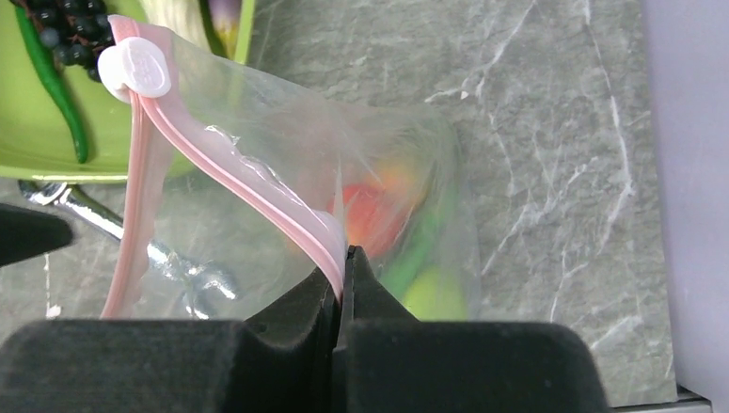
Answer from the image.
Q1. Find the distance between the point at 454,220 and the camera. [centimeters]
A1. Roughly 39.4 centimeters.

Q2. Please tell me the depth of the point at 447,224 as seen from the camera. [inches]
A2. It's about 15.4 inches away.

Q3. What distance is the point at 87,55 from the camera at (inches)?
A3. Its depth is about 13.6 inches.

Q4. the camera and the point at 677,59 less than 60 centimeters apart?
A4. yep

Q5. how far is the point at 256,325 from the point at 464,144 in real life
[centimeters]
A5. Just about 35.9 centimeters.

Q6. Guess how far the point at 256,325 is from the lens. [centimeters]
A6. I'd estimate 7.5 centimeters.

